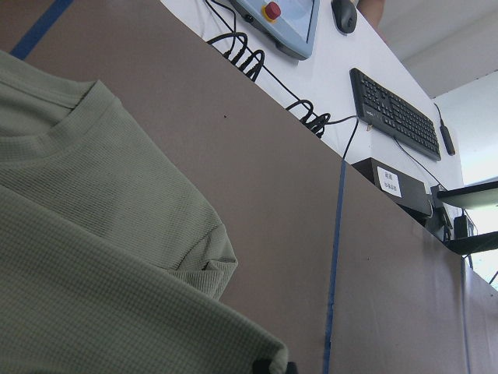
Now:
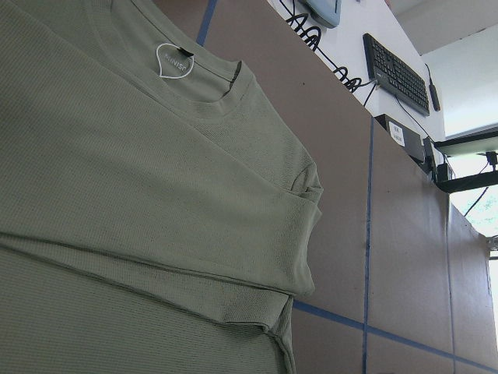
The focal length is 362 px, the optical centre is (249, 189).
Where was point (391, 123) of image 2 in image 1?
[380, 169]
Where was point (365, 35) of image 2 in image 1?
[352, 70]
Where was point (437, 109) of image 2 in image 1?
[452, 153]
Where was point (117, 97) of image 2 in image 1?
out of view
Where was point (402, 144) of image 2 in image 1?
[397, 194]
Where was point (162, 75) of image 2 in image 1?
out of view
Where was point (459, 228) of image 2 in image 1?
[482, 301]
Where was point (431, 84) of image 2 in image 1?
[442, 125]
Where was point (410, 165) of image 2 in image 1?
[405, 222]
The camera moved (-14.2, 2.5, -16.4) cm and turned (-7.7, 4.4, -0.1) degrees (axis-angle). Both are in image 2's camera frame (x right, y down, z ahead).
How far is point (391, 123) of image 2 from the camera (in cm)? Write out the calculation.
In image 1: (380, 169)
Lens distortion: small
With the camera's turn undone = (380, 169) rotated by (7.7, -4.4, 0.1) degrees = (351, 121)
Shift in x = 351 − 391 = -40 px
Pixels from centre = 351 − 249 = 102 px
Depth = (focal length × move right − pixels from centre × move ahead) ÷ shift = (362 × (-14.2) − 102 × (-16.4)) ÷ (-40) = (-5140.4 − (-1672.8)) ÷ (-40) = -3467.6 ÷ (-40) = 86.7 cm
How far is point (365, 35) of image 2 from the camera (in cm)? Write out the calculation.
In image 1: (352, 70)
Lens distortion: small
With the camera's turn undone = (352, 70) rotated by (7.7, -4.4, 0.1) degrees = (328, 16)
Shift in x = 328 − 365 = -37 px
Pixels from centre = 328 − 249 = 79 px
Depth = (focal length × move right − pixels from centre × move ahead) ÷ shift = (362 × (-14.2) − 79 × (-16.4)) ÷ (-37) = (-5140.4 − (-1295.6)) ÷ (-37) = -3844.8 ÷ (-37) = 103.9 cm
